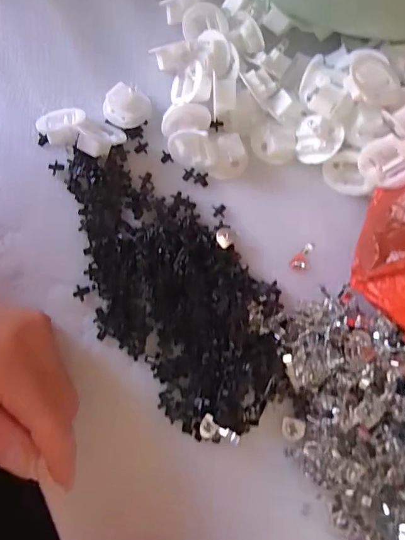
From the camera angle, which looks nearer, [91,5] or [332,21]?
[332,21]

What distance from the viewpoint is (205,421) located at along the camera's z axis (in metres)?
0.266

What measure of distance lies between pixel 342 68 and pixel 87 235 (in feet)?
0.649

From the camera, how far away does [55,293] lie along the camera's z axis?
0.886ft

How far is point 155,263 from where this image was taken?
0.878ft

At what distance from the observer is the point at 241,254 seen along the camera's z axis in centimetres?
28.2

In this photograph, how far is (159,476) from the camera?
0.890 ft

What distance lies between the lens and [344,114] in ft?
0.876

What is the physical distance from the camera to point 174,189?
0.911 feet

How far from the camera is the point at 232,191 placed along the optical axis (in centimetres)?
28.6

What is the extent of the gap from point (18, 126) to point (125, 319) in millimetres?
157

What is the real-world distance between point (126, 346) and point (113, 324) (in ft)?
0.052

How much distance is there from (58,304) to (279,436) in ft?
0.509

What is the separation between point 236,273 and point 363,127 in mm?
122

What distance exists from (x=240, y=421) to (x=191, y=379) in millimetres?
36

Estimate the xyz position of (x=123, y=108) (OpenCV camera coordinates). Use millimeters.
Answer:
(-54, -111, 271)

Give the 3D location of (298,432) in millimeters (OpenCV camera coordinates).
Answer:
(54, 91, 274)

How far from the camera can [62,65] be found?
29.3cm

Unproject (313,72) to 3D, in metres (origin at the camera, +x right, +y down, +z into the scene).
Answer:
(0.073, -0.130, 0.267)
